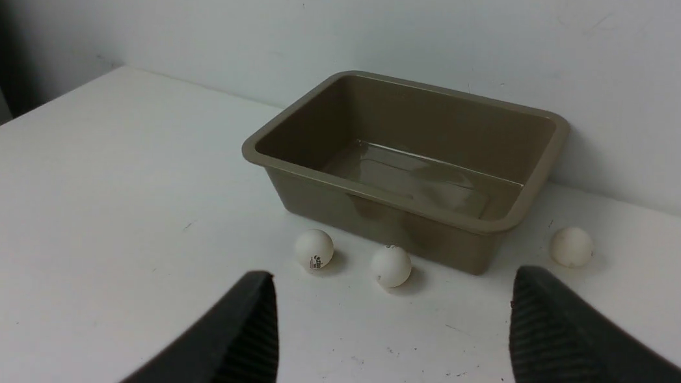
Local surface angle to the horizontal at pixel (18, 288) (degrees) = 0
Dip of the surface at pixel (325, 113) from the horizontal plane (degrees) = 78
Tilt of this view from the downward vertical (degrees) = 54
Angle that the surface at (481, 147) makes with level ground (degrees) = 84
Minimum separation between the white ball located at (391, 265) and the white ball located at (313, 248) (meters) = 0.05
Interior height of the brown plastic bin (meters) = 0.09
